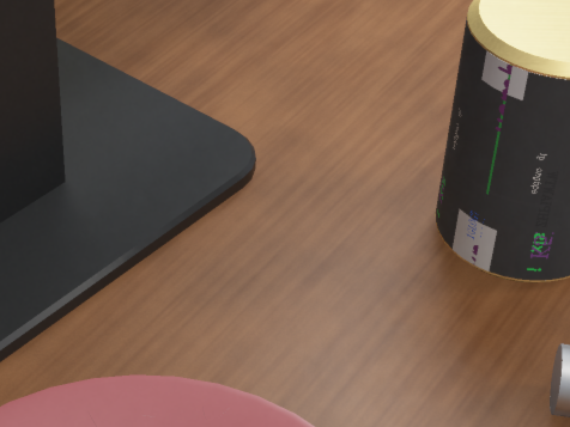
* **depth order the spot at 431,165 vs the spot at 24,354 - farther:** spot at 431,165
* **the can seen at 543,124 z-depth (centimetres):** 52.1
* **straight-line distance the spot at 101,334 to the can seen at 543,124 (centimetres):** 19.0
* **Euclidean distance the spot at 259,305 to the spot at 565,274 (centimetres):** 12.9
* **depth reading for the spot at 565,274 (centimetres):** 57.1
